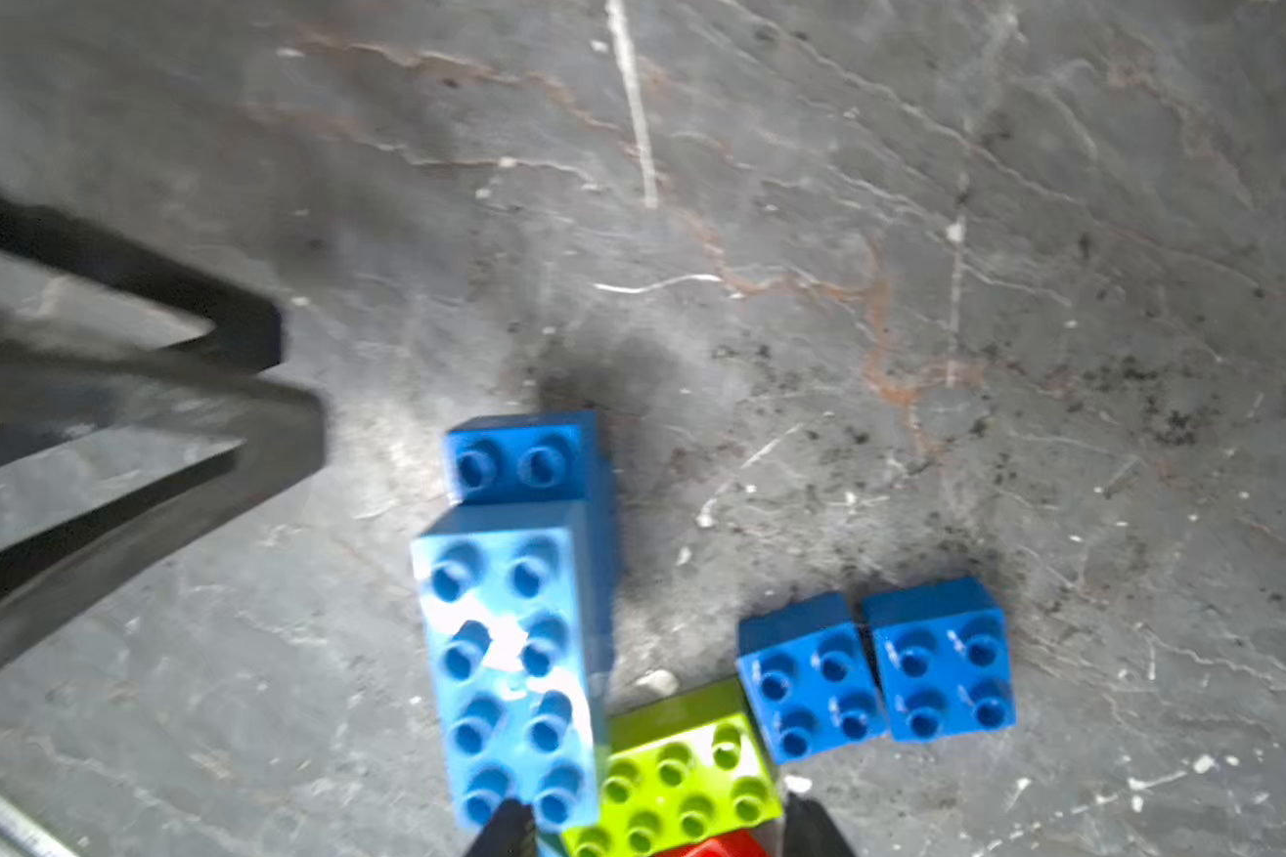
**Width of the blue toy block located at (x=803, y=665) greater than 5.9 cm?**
no

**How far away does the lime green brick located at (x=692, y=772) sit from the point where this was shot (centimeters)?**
18.3 cm

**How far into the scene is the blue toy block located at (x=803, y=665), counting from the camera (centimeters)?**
17.2 cm

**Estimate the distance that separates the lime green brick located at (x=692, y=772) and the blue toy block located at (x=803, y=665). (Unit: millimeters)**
43 mm

